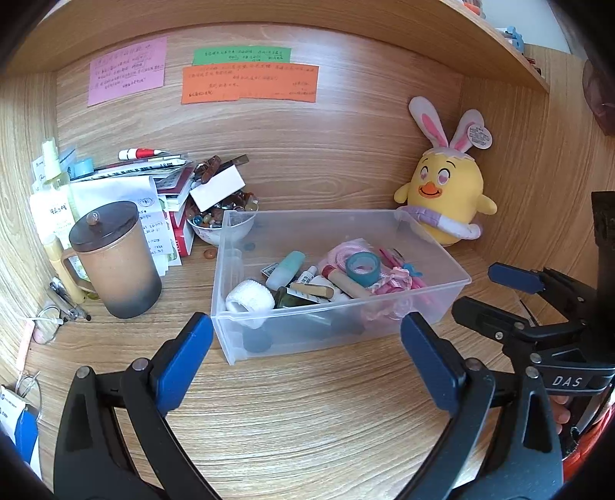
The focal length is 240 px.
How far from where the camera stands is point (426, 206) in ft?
1.168

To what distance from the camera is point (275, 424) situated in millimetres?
155

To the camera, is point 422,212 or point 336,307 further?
point 422,212

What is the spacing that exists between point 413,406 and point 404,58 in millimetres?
513

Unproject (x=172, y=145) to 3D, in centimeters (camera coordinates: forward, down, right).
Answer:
(29.9, -16.2, -21.1)

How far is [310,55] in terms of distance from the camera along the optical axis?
10.74 inches

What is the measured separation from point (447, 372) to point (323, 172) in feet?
1.247

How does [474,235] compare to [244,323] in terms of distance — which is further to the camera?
[474,235]

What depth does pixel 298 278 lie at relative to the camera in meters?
0.269

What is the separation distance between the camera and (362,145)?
387 millimetres

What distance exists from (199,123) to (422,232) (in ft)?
1.181

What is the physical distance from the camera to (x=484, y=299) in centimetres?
28.9

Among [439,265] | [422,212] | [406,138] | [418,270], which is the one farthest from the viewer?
[406,138]

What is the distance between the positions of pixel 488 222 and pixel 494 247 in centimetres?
4.8

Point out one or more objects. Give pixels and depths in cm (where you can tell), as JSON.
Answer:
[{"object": "clear plastic bin", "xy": [441, 287]}, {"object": "brown lidded mug", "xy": [115, 262], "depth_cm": 17.3}, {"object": "white bandage roll", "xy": [249, 301], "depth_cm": 18.0}, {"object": "teal tape roll", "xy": [362, 268]}]

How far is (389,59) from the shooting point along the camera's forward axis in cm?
29.5

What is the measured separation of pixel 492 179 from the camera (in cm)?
32.9

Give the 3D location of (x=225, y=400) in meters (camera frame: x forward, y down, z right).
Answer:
(0.166, 0.132, -0.072)
